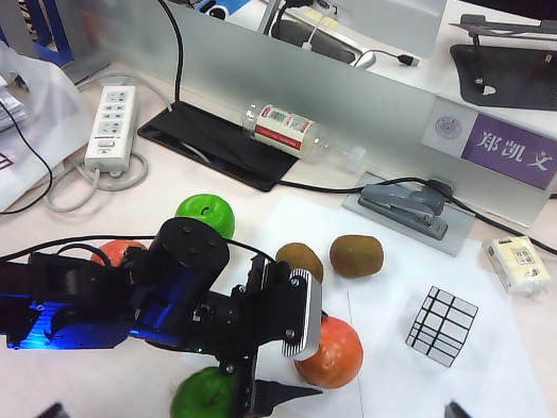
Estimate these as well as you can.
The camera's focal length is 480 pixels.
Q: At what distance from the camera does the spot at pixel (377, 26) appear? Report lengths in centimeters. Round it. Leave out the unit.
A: 78
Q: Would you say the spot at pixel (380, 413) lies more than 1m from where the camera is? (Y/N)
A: N
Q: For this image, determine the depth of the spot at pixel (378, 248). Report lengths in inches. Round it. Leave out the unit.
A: 25
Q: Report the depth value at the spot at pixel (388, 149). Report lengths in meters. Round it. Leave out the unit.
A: 0.76
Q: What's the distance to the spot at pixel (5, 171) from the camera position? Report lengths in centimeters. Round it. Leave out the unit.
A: 73
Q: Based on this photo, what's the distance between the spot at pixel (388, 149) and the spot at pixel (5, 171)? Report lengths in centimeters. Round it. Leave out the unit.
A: 57
